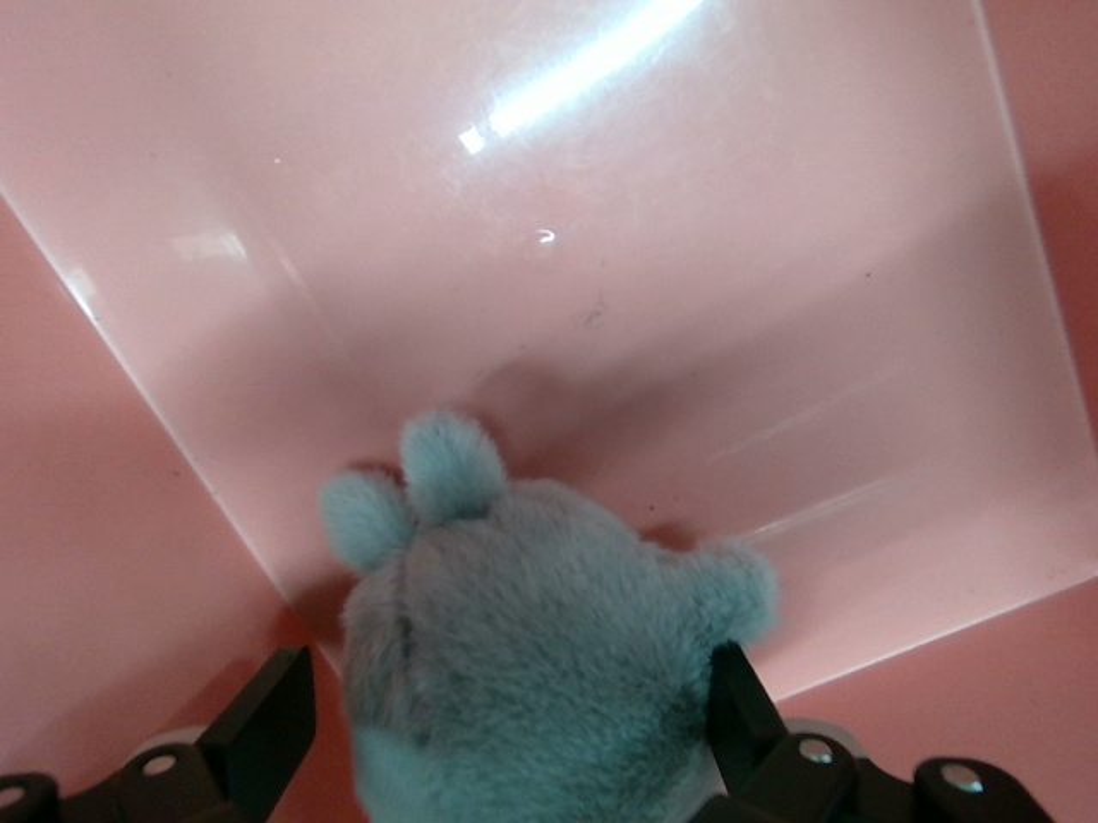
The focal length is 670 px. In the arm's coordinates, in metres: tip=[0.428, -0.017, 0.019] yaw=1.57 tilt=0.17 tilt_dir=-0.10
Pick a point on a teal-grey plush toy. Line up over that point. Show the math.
Teal-grey plush toy: at (549, 669)
Spot straight below the gripper: (509, 655)
Gap right in the picture ≈ 0.011 m
Gap up in the picture ≈ 0.018 m (as if seen from straight overhead; perspective puts the point's pixel below the landing spot)
Picture right, in the arm's axes = (cos(yaw), sin(yaw)) = (cos(1.57), sin(1.57)) = (0.001, 1.000)
Picture up, in the arm's axes = (-sin(yaw), cos(yaw)) = (-1.000, 0.001)
Move = gap right × picture right + gap up × picture up = 0.011 × (0.001, 1.000) + 0.018 × (-1.000, 0.001) = (-0.018, 0.011) m
New position = tip + move = (0.428, -0.017) + (-0.018, 0.011) = (0.410, -0.006) m
Distance to move = √((-0.018)² + 0.011²) = 0.021 m
Lined up already (within 0.02 m)? 0.021 ≥ 0.02, so no
